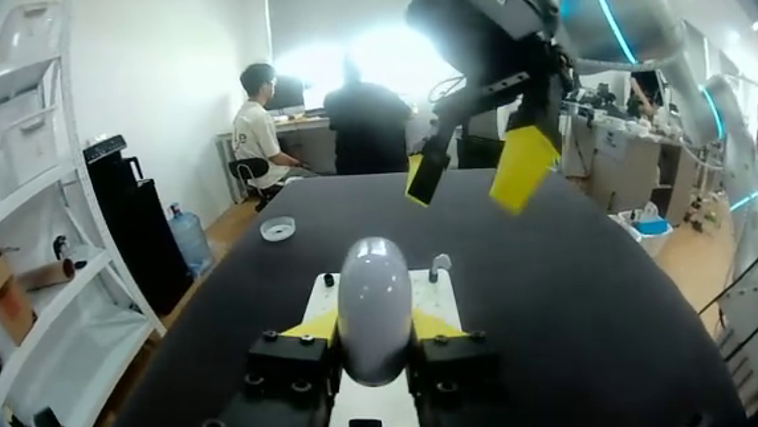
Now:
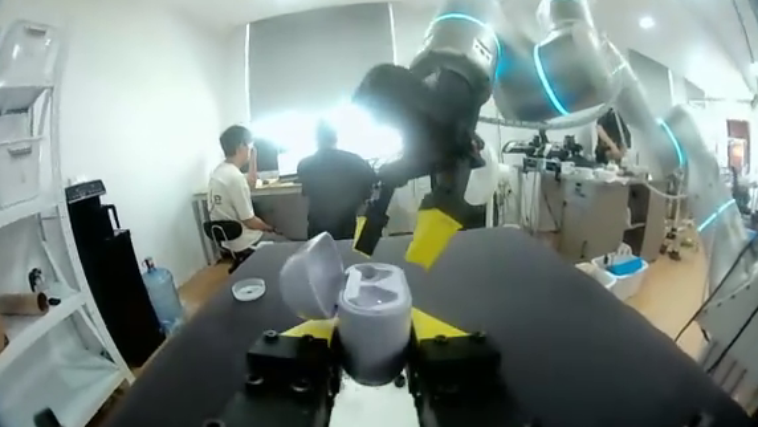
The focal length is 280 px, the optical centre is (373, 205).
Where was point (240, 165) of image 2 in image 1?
[264, 102]
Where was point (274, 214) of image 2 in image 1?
[302, 148]
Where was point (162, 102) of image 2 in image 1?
[179, 49]
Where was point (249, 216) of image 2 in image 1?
[276, 153]
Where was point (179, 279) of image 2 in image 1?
[206, 220]
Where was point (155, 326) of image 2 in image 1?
[183, 271]
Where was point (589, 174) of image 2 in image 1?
[621, 125]
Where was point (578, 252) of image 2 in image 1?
[606, 203]
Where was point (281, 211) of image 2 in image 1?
[309, 146]
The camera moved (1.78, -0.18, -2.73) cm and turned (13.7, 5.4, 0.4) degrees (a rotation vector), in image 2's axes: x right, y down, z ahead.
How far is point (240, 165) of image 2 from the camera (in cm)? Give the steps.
Match in image 1: (264, 102)
Lens distortion: too large to triangulate
Estimated depth ≈ 167.0 cm
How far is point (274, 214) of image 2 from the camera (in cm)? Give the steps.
Match in image 1: (302, 148)
Lens distortion: small
Corrected for the turn = (302, 148) rotated by (-13.7, -5.4, -0.4) degrees = (275, 216)
Shift in y = 216 - 214 = 2 px, too small to triangulate
Estimated depth ≈ 238.0 cm
